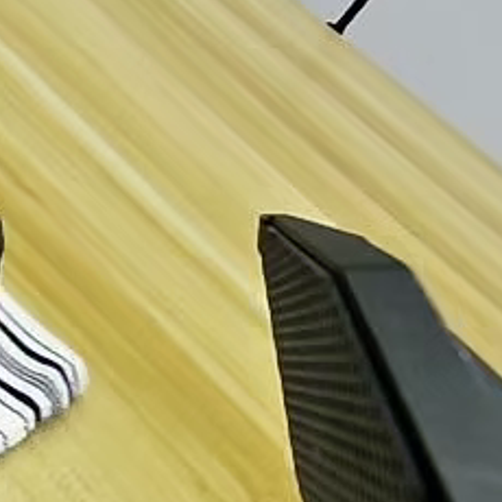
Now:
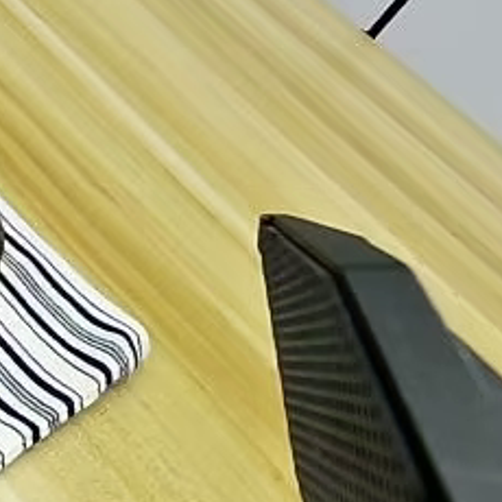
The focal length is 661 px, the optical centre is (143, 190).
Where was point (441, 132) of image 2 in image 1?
[405, 123]
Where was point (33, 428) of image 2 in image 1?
out of view
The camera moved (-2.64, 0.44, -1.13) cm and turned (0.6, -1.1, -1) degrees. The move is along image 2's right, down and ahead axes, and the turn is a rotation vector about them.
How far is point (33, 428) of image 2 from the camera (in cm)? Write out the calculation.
In image 1: out of view, so can't triangulate
Depth ≈ 21.1 cm
